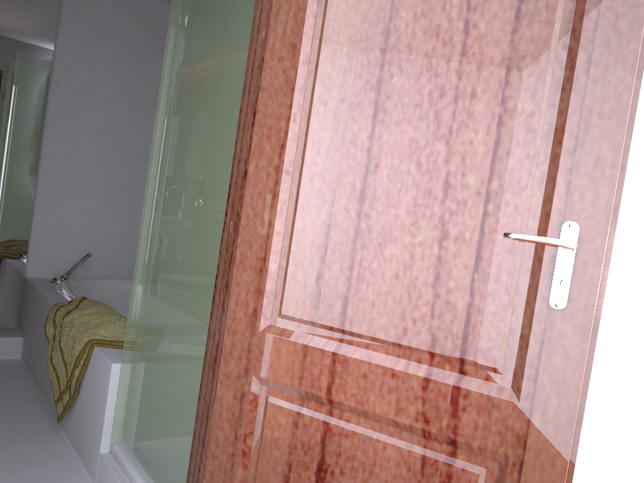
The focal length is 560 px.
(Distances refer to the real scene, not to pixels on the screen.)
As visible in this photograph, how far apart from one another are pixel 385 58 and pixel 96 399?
66.7 inches

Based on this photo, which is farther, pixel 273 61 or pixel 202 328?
pixel 202 328

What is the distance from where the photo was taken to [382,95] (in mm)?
1024

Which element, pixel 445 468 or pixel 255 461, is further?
pixel 255 461

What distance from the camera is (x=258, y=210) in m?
1.14

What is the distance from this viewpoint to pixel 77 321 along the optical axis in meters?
2.38

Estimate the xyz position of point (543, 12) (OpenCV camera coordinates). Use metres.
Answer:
(0.36, -0.37, 0.90)

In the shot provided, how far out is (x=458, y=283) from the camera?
948mm

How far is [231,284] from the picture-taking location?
1162mm

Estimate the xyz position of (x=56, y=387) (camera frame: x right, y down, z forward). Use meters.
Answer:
(-1.13, 0.62, 2.36)

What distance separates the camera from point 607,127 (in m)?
0.85

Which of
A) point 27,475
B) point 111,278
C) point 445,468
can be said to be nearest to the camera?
point 445,468

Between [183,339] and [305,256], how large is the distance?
0.75 m

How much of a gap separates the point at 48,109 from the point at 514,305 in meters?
3.24

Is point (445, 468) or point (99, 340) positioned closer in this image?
point (445, 468)

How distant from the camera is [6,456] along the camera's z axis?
211cm

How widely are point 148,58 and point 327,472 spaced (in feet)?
10.8

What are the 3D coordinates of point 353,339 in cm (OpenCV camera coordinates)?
(6, 18, 104)

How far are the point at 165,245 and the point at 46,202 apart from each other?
195 centimetres

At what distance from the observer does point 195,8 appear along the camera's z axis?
1838 millimetres

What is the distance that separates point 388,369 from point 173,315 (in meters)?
0.95

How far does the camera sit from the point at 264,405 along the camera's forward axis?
1126 mm

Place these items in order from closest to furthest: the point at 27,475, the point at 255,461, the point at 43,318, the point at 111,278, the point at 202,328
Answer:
1. the point at 255,461
2. the point at 202,328
3. the point at 27,475
4. the point at 43,318
5. the point at 111,278
